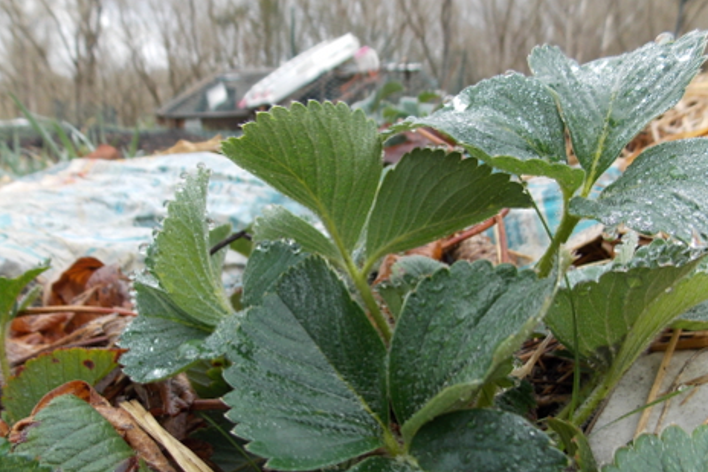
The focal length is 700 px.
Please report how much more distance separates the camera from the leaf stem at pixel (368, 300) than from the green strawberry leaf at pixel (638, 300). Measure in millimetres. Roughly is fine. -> Close to 37 mm.
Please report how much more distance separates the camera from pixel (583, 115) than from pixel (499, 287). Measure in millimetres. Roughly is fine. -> Close to 24 mm.
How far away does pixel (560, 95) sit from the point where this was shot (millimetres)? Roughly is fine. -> About 181 mm from the camera.
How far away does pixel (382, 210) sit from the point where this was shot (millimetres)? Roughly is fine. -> 194 mm, roughly.
